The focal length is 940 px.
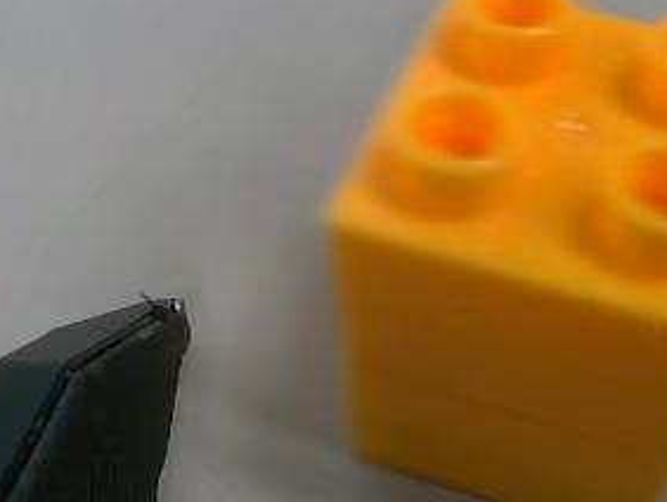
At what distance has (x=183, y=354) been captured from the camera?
0.343 feet

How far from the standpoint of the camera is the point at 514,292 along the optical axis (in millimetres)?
69

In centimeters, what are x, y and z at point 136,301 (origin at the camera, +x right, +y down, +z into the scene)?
(-2.2, 0.6, 11.0)

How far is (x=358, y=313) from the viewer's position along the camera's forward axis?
7.7cm

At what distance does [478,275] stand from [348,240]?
1.0cm

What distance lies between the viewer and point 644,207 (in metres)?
0.07

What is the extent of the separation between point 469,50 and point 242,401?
1.76 inches

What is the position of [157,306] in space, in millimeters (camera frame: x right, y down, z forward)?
(-18, 6, 102)

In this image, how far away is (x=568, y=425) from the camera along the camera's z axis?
76 mm

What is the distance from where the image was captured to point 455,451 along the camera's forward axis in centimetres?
8.5

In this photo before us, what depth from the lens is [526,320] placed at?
7.1 cm

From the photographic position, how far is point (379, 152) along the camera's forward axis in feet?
0.24

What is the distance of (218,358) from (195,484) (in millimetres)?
15

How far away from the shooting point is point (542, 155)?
0.07 metres

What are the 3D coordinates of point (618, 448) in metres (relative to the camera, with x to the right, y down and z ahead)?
(0.024, 0.016, 0.076)

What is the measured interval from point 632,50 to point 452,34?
0.055 ft

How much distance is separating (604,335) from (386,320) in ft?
0.06
